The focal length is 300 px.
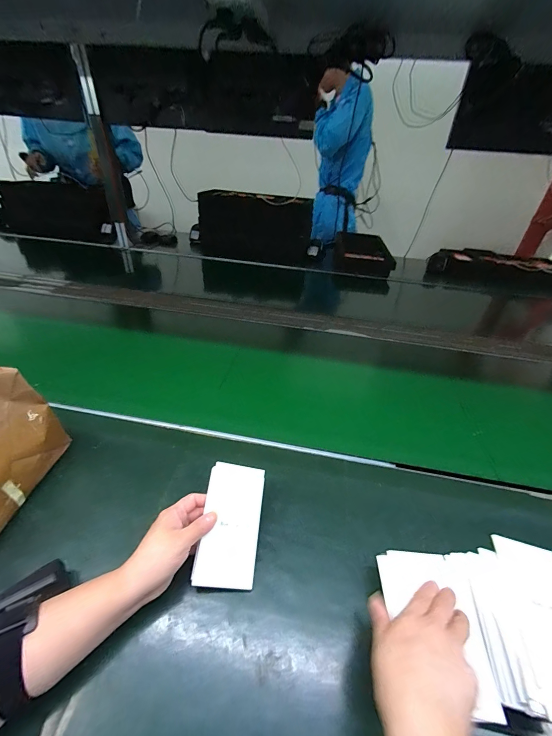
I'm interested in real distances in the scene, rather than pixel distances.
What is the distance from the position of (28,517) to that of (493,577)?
559mm

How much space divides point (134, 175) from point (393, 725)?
6.508 feet

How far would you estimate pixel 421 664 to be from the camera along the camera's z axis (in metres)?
0.24

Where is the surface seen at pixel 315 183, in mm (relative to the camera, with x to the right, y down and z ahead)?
(214, -992, 1630)

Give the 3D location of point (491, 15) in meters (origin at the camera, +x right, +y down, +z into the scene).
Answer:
(0.527, -0.863, 0.744)

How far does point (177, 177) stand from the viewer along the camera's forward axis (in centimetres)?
129.9

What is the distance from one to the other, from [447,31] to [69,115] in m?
1.21

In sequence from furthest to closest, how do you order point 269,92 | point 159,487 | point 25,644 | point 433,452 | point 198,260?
point 198,260
point 269,92
point 433,452
point 159,487
point 25,644

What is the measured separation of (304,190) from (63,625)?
187.8 cm

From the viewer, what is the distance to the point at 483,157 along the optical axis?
135.1 cm

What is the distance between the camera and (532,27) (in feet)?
2.42

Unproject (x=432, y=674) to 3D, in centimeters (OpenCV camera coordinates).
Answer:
(12.0, 23.5, 23.3)

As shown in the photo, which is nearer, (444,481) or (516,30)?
(444,481)

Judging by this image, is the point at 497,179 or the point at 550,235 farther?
the point at 550,235

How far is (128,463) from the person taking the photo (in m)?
0.46

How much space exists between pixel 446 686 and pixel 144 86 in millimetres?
1458

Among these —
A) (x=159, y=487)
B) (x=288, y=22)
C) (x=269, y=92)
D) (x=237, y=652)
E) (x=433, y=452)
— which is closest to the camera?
(x=237, y=652)

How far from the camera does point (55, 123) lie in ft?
3.60

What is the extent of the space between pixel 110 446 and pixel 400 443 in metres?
0.50

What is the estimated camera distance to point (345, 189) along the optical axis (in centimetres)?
162.6

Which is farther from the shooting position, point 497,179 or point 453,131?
point 497,179

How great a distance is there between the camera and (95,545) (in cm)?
37.5

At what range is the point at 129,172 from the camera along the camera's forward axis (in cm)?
152.2
